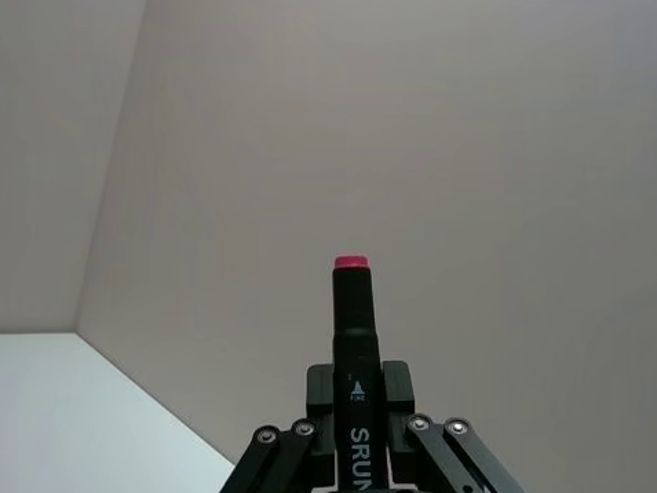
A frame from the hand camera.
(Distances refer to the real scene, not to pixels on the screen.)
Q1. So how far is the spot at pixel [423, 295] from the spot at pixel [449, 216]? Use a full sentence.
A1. The distance from the spot at pixel [423, 295] to the spot at pixel [449, 216] is 6.8 centimeters.

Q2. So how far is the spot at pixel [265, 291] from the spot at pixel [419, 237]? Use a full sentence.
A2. The distance from the spot at pixel [265, 291] to the spot at pixel [419, 237] is 19.7 centimeters.

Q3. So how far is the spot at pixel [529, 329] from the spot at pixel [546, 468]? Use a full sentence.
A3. The distance from the spot at pixel [529, 329] to the spot at pixel [546, 468] is 9.2 centimeters.

